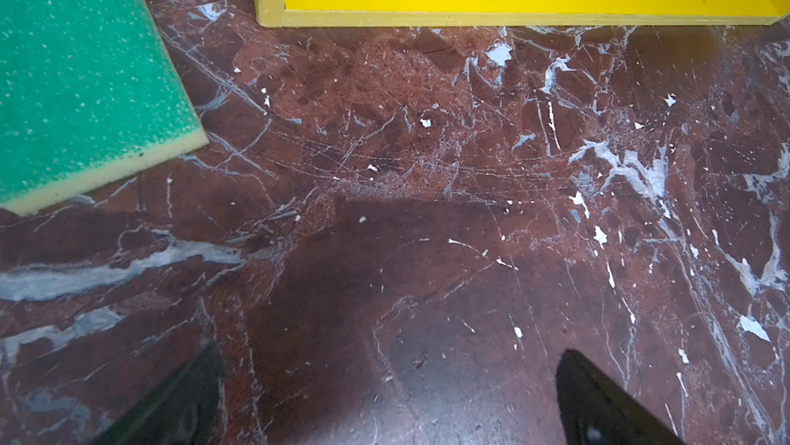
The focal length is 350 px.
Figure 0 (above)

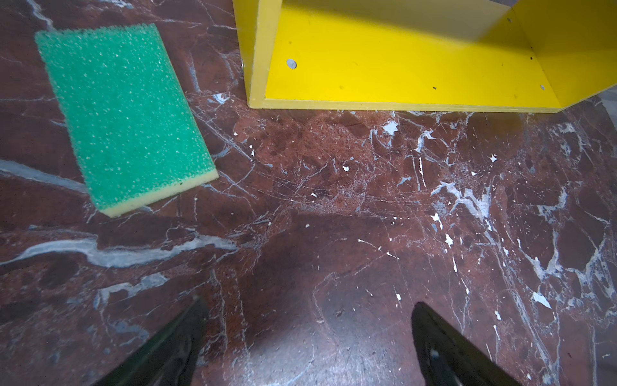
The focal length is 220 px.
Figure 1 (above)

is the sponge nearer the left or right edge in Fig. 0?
left
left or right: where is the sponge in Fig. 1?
left
